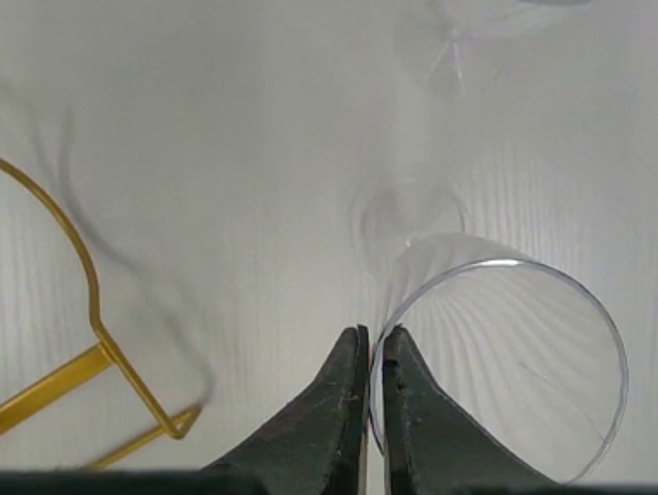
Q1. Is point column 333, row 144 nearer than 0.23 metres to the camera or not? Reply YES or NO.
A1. NO

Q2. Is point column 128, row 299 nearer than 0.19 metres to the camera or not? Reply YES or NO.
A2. NO

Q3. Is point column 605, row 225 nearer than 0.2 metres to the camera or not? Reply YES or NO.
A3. NO

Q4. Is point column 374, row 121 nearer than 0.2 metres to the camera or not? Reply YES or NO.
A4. NO

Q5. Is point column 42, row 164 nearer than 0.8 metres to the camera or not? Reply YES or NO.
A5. YES

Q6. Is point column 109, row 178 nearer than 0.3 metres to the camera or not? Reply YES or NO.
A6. NO

